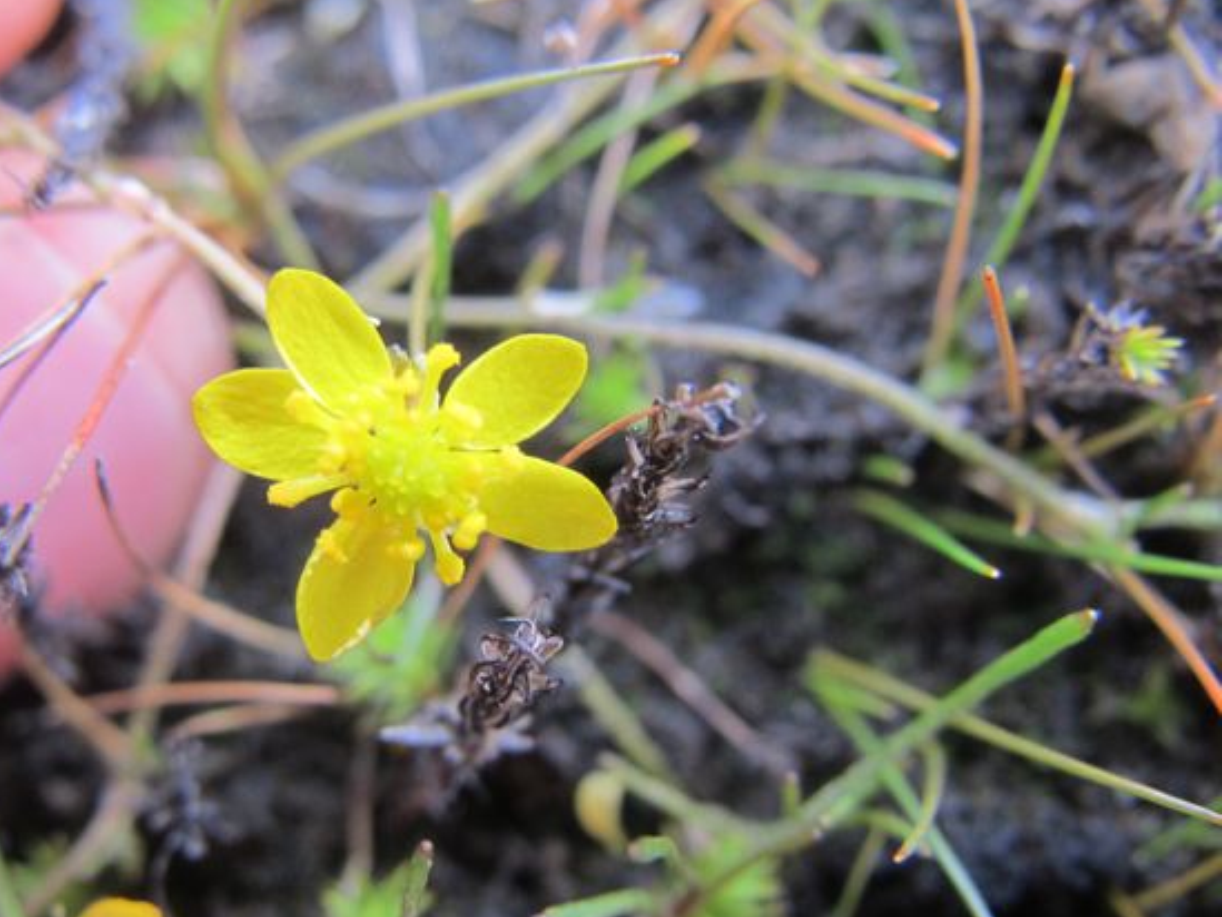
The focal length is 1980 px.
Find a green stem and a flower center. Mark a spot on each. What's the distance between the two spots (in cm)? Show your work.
Green stem: at (815, 368), depth ≈ 5.1 cm
Flower center: at (399, 461), depth ≈ 4.3 cm
Offset across the image ≈ 1.1 cm
Depth offset = 5.1 - 4.3 = 0.8 cm
Straight-line distance = √(offset across the image² + depth offset²) = √(1.1² + 0.8²) = 1.4 cm
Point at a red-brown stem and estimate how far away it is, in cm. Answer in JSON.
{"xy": [964, 181], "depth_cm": 5.2}
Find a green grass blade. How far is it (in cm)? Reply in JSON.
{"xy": [441, 103], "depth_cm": 4.8}
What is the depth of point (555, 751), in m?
0.051
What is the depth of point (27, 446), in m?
0.049
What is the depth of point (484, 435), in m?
0.044
